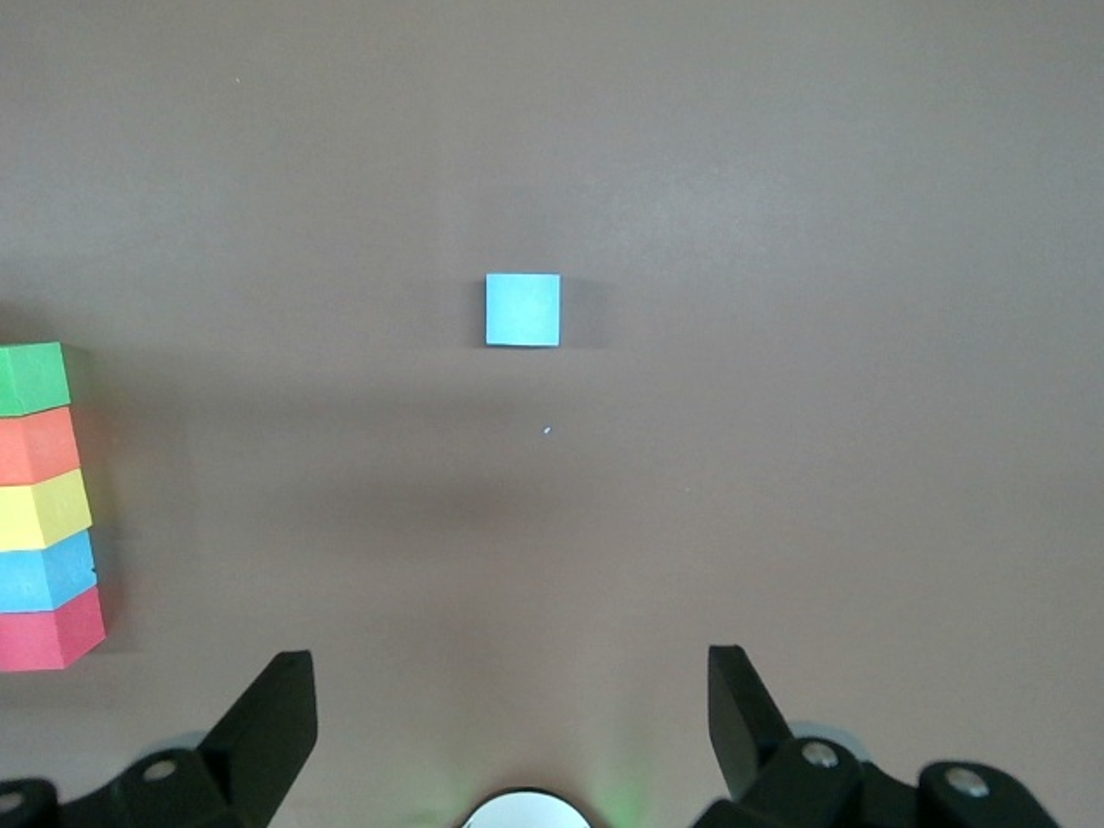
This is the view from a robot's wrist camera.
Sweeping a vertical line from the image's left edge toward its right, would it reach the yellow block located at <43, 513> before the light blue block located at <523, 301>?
Yes
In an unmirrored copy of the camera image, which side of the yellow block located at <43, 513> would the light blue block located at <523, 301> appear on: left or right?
Right
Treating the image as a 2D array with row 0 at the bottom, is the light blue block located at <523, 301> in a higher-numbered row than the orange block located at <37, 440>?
Yes
